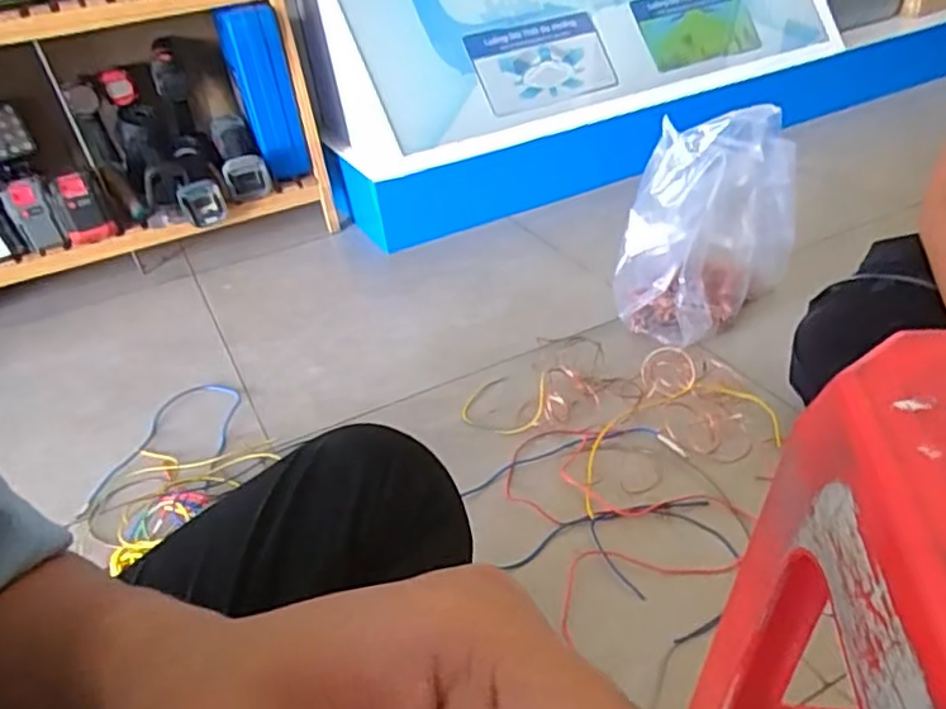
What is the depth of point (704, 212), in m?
0.950
